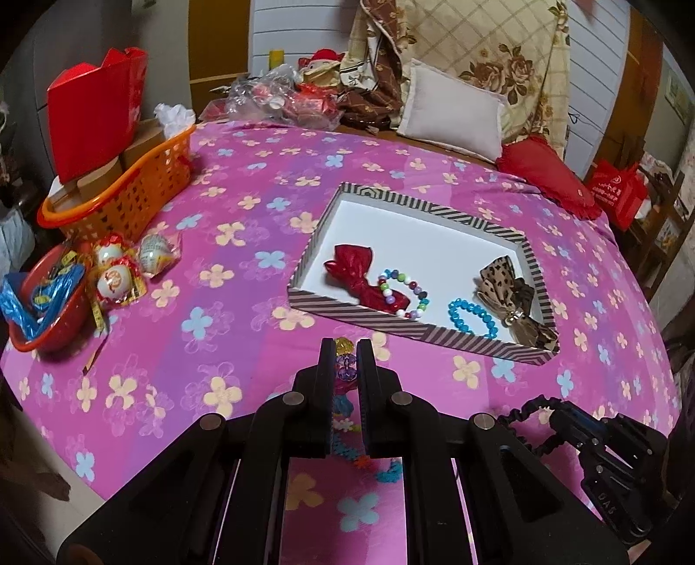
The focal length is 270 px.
<question>How much is the distance from the spot at pixel 560,376 to the spot at pixel 146,184 in centimetres? Number only.</question>
<answer>67.8</answer>
<question>Camera distance of the spot at pixel 269,186 in centimetres? Number only.</question>
<answer>45.1</answer>
<question>Which sits further from the lens, the spot at pixel 514,465 or the spot at pixel 428,352?</question>
<answer>spot at pixel 428,352</answer>
<question>Depth to the spot at pixel 146,184, please. Give it in centimetres. Number only.</question>
<answer>32.5</answer>
<question>Camera-to-spot at pixel 557,159 range in centimetres? Number only.</question>
<answer>67.9</answer>
